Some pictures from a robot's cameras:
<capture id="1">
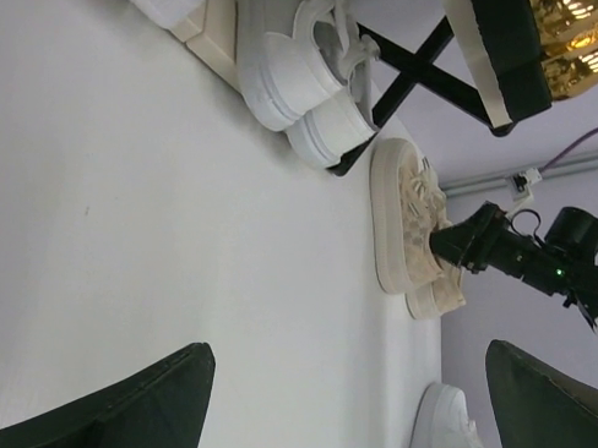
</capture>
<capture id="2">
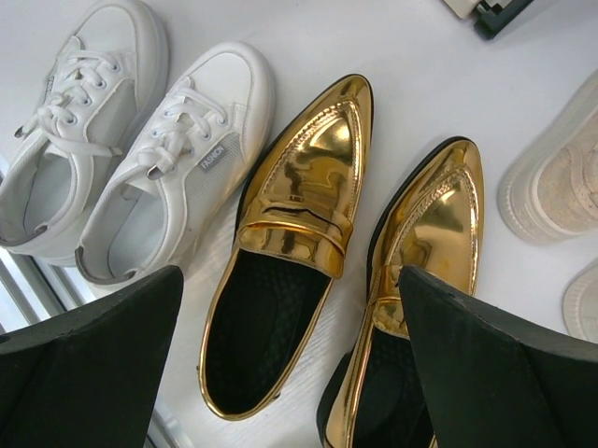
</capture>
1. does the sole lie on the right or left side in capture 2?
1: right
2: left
1
